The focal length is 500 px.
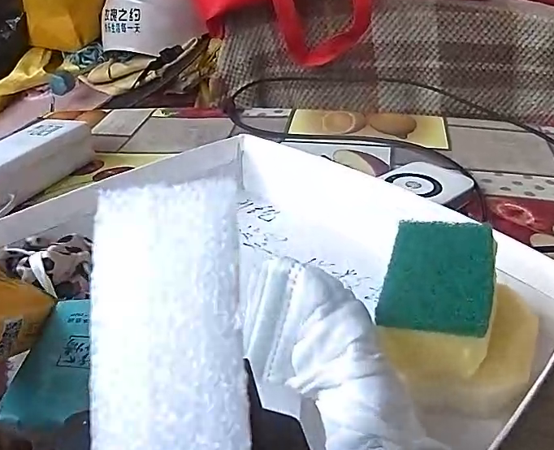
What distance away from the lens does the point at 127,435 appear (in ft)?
0.201

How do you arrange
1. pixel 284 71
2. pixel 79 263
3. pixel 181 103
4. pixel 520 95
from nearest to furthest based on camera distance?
pixel 79 263 → pixel 520 95 → pixel 284 71 → pixel 181 103

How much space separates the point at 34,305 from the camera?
185 mm

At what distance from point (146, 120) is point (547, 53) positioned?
0.484m

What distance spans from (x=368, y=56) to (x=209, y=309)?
0.588m

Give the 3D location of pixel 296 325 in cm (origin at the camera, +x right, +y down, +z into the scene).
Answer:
(0.6, 3.1, 15.4)

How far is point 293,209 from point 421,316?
173 millimetres

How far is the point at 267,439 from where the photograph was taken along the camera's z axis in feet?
0.295

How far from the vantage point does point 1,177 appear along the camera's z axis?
1.137 ft

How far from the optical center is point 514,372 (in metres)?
0.166

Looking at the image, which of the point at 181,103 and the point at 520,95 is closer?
the point at 520,95

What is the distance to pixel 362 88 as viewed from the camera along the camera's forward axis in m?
0.615

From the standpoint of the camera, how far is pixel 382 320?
164mm

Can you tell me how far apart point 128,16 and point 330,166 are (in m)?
0.580

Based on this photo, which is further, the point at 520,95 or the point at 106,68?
the point at 106,68

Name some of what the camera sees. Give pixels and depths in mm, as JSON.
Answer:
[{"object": "green-topped sponge", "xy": [436, 277], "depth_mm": 174}, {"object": "white foam strip", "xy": [168, 382], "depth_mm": 63}, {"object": "white foam block", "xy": [172, 439], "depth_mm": 62}]

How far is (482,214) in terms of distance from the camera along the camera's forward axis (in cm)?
32.8

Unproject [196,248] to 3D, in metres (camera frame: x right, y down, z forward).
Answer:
(-0.011, 0.003, 0.065)
